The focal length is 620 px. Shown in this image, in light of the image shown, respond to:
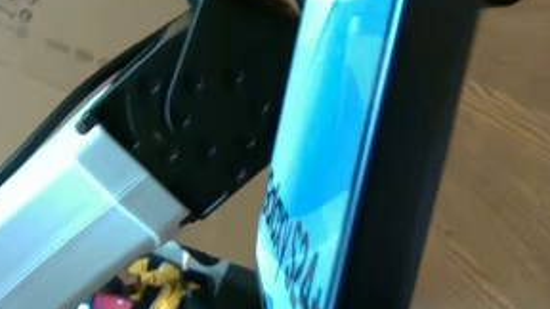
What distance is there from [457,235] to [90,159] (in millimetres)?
530

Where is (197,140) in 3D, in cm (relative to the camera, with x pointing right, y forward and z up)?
(-2.7, 22.2, 0.5)

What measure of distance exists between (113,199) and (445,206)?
564 millimetres

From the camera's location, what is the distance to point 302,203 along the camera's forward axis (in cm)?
8.1

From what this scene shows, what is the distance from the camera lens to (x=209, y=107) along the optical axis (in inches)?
8.58

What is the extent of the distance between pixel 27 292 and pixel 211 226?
2.064ft

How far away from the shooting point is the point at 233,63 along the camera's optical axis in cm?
21.3

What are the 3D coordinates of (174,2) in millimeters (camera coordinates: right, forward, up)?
(-126, 805, 194)

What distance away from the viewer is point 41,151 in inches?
9.49

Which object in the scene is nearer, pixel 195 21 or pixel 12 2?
pixel 195 21

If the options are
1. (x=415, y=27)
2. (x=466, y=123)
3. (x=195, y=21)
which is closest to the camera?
(x=415, y=27)

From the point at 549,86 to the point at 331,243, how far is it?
619mm

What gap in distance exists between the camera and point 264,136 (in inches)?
8.74

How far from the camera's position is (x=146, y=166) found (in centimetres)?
22.8

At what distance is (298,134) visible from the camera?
0.097 m

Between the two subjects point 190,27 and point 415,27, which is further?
point 190,27

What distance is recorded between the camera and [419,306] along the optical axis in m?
0.706

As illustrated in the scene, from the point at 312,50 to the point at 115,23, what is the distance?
74.5cm

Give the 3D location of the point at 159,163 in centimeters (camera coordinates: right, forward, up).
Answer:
(-4.1, 22.7, -0.3)

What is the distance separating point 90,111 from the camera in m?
0.222

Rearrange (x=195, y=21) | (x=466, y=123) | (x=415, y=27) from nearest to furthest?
(x=415, y=27) < (x=195, y=21) < (x=466, y=123)

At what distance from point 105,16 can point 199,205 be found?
626mm

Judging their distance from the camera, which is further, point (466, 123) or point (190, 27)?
point (466, 123)
